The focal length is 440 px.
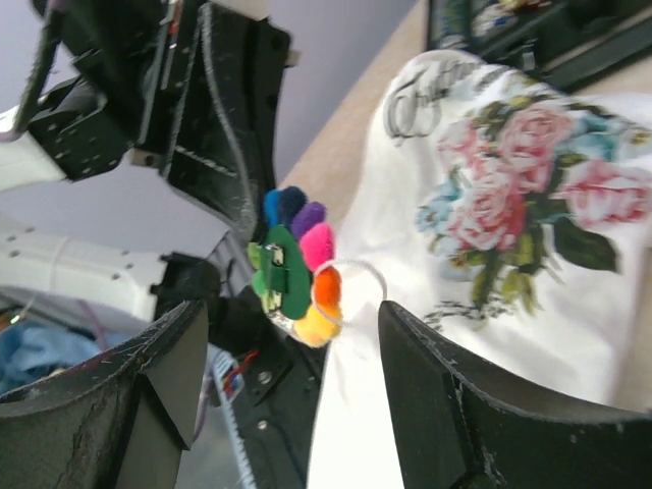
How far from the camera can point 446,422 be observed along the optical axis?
0.275ft

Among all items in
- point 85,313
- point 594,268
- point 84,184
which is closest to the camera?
point 594,268

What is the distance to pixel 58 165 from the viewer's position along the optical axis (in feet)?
1.089

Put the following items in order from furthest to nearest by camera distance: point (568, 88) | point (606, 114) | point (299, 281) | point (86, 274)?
1. point (86, 274)
2. point (568, 88)
3. point (606, 114)
4. point (299, 281)

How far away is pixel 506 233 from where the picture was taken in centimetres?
34.4

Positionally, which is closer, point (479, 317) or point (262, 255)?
point (262, 255)

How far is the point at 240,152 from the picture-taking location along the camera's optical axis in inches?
8.29

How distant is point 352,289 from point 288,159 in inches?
16.70

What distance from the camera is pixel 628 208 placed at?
0.908 feet

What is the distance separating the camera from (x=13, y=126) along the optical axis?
1.016 feet

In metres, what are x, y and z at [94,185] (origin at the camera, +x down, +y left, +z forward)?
(-0.097, 0.383, 0.705)

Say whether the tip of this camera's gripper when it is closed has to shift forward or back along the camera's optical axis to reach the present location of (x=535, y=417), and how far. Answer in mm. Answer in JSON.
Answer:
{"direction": "back", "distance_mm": 91}

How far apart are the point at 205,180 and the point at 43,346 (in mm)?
673

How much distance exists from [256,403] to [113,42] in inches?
15.08

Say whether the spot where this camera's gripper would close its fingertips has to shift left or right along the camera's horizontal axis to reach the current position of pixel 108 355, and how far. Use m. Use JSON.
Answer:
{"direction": "left", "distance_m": 0.035}

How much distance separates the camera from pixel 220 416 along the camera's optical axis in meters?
0.538

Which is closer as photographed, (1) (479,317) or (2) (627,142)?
(2) (627,142)

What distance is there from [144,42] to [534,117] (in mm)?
286

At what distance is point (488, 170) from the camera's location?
0.377m

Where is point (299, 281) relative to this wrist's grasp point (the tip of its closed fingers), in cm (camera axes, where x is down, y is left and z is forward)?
(-0.6, -0.1, 3.5)

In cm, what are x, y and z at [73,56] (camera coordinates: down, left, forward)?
(-12.8, 17.2, 29.0)

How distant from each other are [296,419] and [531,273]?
269mm

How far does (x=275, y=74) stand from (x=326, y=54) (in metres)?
0.595

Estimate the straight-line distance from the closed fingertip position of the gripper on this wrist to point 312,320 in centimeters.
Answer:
3.3

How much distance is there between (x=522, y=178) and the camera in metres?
0.344

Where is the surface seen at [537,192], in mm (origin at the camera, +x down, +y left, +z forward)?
(-38, -152, 325)

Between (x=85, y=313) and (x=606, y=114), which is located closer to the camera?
(x=606, y=114)
